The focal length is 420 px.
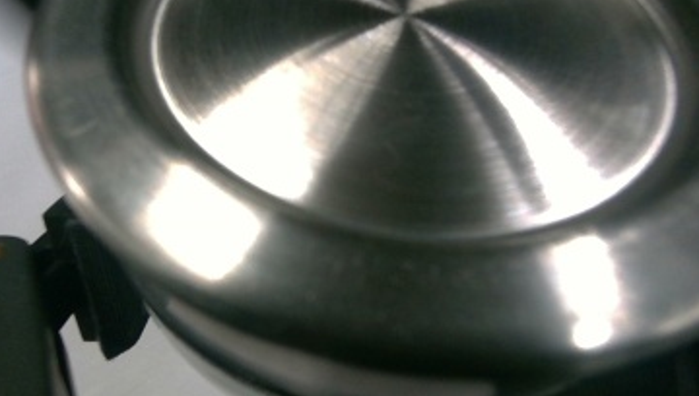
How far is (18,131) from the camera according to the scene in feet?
0.801

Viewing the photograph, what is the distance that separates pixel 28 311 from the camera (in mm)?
61

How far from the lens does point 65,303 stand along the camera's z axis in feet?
0.251

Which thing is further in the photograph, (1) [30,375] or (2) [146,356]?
(2) [146,356]

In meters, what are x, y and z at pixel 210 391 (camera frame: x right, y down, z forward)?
(-0.059, 0.082, 0.177)

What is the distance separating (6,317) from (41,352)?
0.40 inches

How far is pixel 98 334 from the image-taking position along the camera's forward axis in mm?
80

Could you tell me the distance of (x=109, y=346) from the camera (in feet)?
0.267

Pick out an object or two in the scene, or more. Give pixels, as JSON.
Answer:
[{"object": "steel lid", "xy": [410, 98]}]

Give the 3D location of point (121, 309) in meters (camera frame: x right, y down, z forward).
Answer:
(-0.046, 0.022, 0.081)

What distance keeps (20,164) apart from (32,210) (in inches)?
1.44

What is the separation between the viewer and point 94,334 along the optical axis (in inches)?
3.20

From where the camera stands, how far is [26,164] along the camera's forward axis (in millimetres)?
231

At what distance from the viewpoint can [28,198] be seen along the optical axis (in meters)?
0.217
